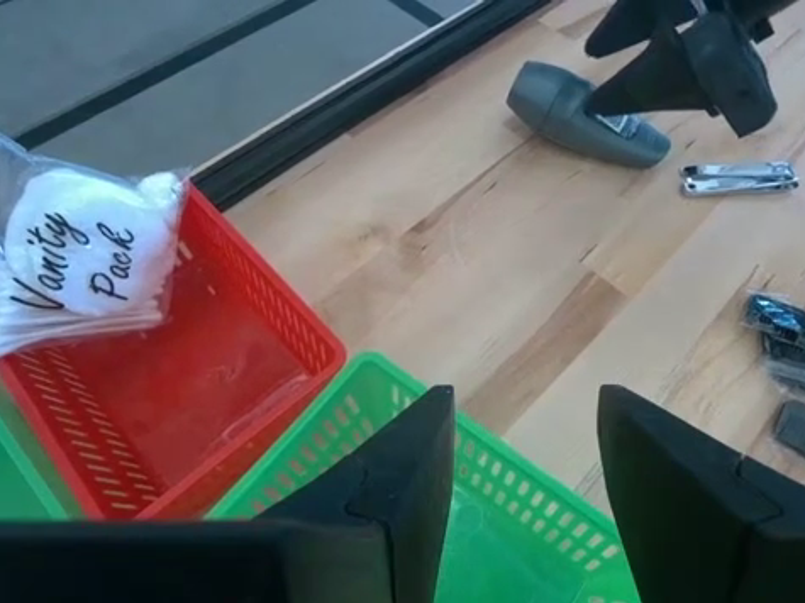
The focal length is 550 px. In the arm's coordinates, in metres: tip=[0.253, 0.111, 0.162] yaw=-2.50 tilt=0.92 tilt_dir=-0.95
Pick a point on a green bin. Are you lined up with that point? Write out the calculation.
Green bin: at (499, 510)
Where the gripper would land, going straight down: (498, 552)
Gap right in the image ≈ 0.000 m
Gap up in the image ≈ 0.016 m
Image right, in the arm's axes = (cos(yaw), sin(yaw)) = (cos(-2.50), sin(-2.50)) = (-0.801, -0.598)
Image up, in the arm's axes = (-sin(yaw), cos(yaw)) = (0.598, -0.801)
Move = gap right · image right + gap up · image up = 0.000 · (-0.801, -0.598) + 0.016 · (0.598, -0.801) = (0.010, -0.013) m
New position = tip + move = (0.253, 0.111) + (0.010, -0.013) = (0.263, 0.098) m
Length of the move = √(0.010² + (-0.013)²) = 0.016 m
Lined up (within 0.02 m)? 0.016 < 0.02, so yes
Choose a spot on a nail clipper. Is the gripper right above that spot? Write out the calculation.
Nail clipper: at (739, 175)
Where the gripper would land, going straight down: (498, 552)
Gap right in the image ≈ 0.167 m
Gap up in the image ≈ 0.236 m
Image right, in the arm's axes = (cos(yaw), sin(yaw)) = (cos(-2.50), sin(-2.50)) = (-0.801, -0.598)
Image up, in the arm's axes = (-sin(yaw), cos(yaw)) = (0.598, -0.801)
Move = gap right · image right + gap up · image up = 0.167 · (-0.801, -0.598) + 0.236 · (0.598, -0.801) = (0.007, -0.289) m
New position = tip + move = (0.253, 0.111) + (0.007, -0.289) = (0.260, -0.178) m
Length of the move = √(0.007² + (-0.289)²) = 0.289 m
Lined up (within 0.02 m)? 0.289 ≥ 0.02, so no
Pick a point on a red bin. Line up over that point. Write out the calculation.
Red bin: at (195, 390)
Where the gripper would land, going straight down: (498, 552)
Gap right in the image ≈ -0.158 m
Gap up in the image ≈ 0.077 m
Image right, in the arm's axes = (cos(yaw), sin(yaw)) = (cos(-2.50), sin(-2.50)) = (-0.801, -0.598)
Image up, in the arm's axes = (-sin(yaw), cos(yaw)) = (0.598, -0.801)
Move = gap right · image right + gap up · image up = -0.158 · (-0.801, -0.598) + 0.077 · (0.598, -0.801) = (0.173, 0.033) m
New position = tip + move = (0.253, 0.111) + (0.173, 0.033) = (0.426, 0.144) m
Length of the move = √(0.173² + 0.033²) = 0.176 m
Lined up before the move (within 0.02 m)? 0.176 ≥ 0.02, so no
